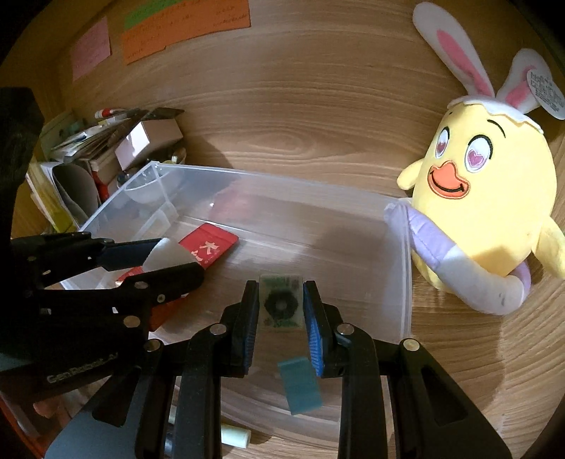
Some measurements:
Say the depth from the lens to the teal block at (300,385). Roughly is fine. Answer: Close to 10 cm.
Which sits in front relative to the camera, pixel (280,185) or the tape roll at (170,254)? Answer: The tape roll at (170,254), I think.
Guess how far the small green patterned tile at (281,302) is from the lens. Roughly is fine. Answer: Roughly 12 cm from the viewpoint.
